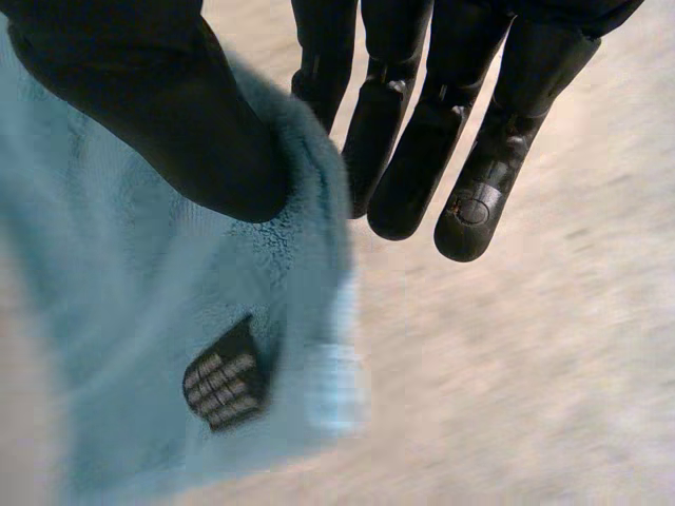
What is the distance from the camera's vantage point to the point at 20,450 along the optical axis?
45.8 cm

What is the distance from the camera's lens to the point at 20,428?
46.2cm

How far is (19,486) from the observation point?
451 mm

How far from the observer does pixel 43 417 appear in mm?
466

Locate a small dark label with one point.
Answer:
(224, 376)
